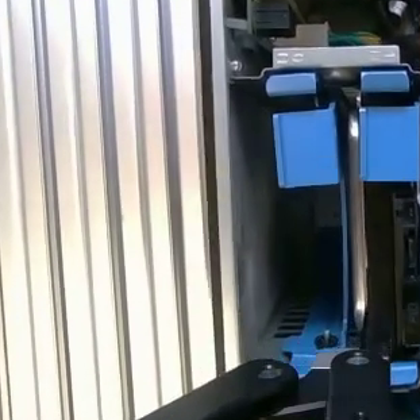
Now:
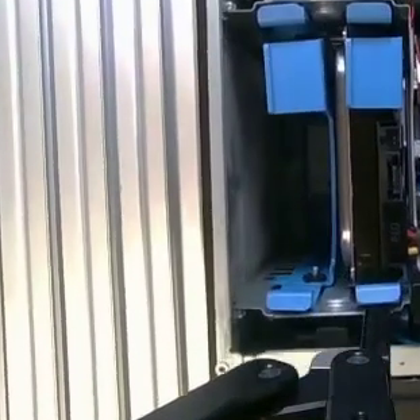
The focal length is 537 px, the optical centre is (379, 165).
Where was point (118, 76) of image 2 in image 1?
[117, 104]
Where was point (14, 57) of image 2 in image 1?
[8, 85]
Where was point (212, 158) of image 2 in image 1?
[221, 239]
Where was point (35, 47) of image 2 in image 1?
[30, 75]
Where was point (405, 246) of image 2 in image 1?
out of view
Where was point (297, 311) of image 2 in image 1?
hidden
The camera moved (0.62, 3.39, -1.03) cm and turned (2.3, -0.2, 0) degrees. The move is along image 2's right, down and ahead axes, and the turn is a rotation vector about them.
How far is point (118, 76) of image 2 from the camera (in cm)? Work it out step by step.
Match in image 1: (117, 104)
Lens distortion: small
Corrected for the turn = (117, 104) rotated by (-2.3, 0.2, 0) degrees = (120, 126)
Parallax in y = 126 - 76 = 50 px
Pixels from centre = 126 - 165 = -39 px
Depth = (focal length * move down - pixels from centre * move ahead) / parallax = (537 * 3.39 - (-39) * (-1.03)) / 50 = (1820.43 - 40.17) / 50 = 1780.26 / 50 = 35.6 cm
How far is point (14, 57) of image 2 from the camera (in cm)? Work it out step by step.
Match in image 1: (8, 85)
Lens distortion: too large to triangulate
Depth by eye: about 34.7 cm
